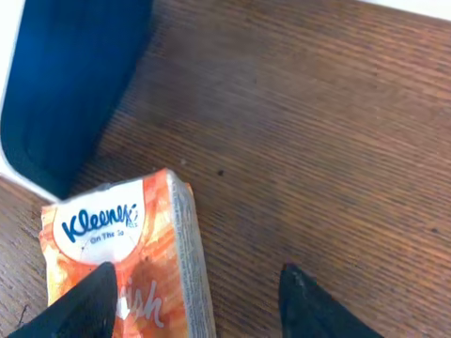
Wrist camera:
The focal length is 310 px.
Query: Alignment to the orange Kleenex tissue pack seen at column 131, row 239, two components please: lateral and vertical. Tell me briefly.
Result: It needs 2.0 centimeters to the left and 1.0 centimeters up.
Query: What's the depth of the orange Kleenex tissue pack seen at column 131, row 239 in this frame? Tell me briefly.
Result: Approximately 9.7 centimeters.
